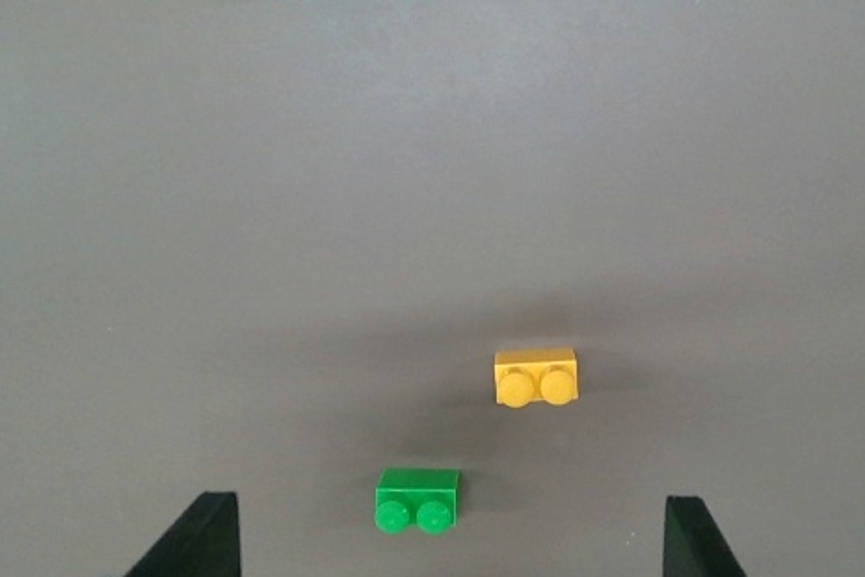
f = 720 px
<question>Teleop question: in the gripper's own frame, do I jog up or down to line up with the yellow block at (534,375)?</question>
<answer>down</answer>
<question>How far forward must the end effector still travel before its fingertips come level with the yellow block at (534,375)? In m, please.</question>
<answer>0.388</answer>
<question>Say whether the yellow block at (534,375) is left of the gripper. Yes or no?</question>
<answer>No.</answer>
